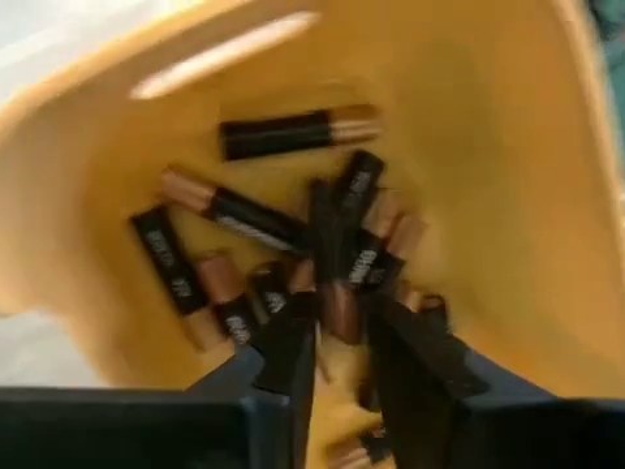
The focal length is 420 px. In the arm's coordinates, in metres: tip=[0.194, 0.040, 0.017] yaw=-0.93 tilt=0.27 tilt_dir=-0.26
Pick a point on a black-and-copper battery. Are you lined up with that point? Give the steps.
Black-and-copper battery: pixel (222, 278)
Where the gripper would land: (312, 293)
Offset right in the picture ~ -0.026 m
Offset up in the picture ~ 0.008 m
Picture right, in the arm's axes = (cos(yaw), sin(yaw)) = (cos(-0.93), sin(-0.93)) = (0.598, -0.802)
Picture up, in the arm's axes = (-sin(yaw), cos(yaw)) = (0.802, 0.598)
Move = offset right * picture right + offset up * picture up = -0.026 * (0.598, -0.802) + 0.008 * (0.802, 0.598) = (-0.009, 0.026) m
New position = tip + move = (0.194, 0.040) + (-0.009, 0.026) = (0.185, 0.066) m
Length of the move = sqrt((-0.009)**2 + 0.026**2) = 0.028 m
Lined up (within 0.02 m)? 0.028 >= 0.02, so no
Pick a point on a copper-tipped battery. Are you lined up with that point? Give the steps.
Copper-tipped battery: pixel (340, 125)
Where the gripper would land: (312, 293)
Offset right in the picture ~ 0.006 m
Offset up in the picture ~ 0.048 m
Picture right, in the arm's axes = (cos(yaw), sin(yaw)) = (cos(-0.93), sin(-0.93)) = (0.598, -0.802)
Picture up, in the arm's axes = (-sin(yaw), cos(yaw)) = (0.802, 0.598)
Move = offset right * picture right + offset up * picture up = 0.006 * (0.598, -0.802) + 0.048 * (0.802, 0.598) = (0.042, 0.024) m
New position = tip + move = (0.194, 0.040) + (0.042, 0.024) = (0.236, 0.064) m
Length of the move = sqrt(0.042**2 + 0.024**2) = 0.048 m
Lined up (within 0.02 m)? 0.048 >= 0.02, so no
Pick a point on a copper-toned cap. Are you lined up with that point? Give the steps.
Copper-toned cap: pixel (189, 190)
Where the gripper would land: (312, 293)
Offset right in the picture ~ -0.034 m
Offset up in the picture ~ 0.032 m
Picture right, in the arm's axes = (cos(yaw), sin(yaw)) = (cos(-0.93), sin(-0.93)) = (0.598, -0.802)
Picture up, in the arm's axes = (-sin(yaw), cos(yaw)) = (0.802, 0.598)
Move = offset right * picture right + offset up * picture up = -0.034 * (0.598, -0.802) + 0.032 * (0.802, 0.598) = (0.005, 0.046) m
New position = tip + move = (0.194, 0.040) + (0.005, 0.046) = (0.199, 0.086) m
Length of the move = sqrt(0.005**2 + 0.046**2) = 0.046 m
Lined up (within 0.02 m)? 0.046 >= 0.02, so no
